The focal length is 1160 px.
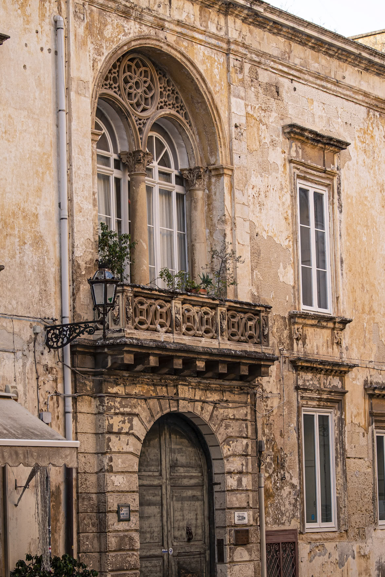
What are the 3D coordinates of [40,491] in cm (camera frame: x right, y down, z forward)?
(-174, 232, 1317)

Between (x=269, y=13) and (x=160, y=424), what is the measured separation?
21.9 feet

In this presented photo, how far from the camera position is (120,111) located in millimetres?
15722

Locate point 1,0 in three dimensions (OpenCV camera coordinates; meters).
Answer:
(-2.24, -3.38, 13.79)

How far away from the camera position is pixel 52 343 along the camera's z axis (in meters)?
13.6

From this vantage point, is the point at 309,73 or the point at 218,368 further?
the point at 309,73

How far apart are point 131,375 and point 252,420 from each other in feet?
8.24

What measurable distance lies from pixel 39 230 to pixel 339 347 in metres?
6.23

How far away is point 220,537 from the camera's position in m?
15.4

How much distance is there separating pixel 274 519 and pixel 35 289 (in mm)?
5264

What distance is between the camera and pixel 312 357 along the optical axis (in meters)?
17.5

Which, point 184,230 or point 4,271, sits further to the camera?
point 184,230

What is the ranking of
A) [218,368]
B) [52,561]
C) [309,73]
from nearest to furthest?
[52,561], [218,368], [309,73]

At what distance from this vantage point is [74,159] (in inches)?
563

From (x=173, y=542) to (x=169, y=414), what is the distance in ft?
5.53

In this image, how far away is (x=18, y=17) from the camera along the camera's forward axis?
1397 cm

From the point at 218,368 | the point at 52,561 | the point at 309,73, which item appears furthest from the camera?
the point at 309,73

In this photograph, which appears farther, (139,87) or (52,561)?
(139,87)

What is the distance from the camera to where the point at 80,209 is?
1426 cm

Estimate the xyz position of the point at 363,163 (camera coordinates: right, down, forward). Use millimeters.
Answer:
(2864, -2080, 19475)

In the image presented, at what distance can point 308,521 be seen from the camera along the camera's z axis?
17.1 m

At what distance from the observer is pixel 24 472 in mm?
13021

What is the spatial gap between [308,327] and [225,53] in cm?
426
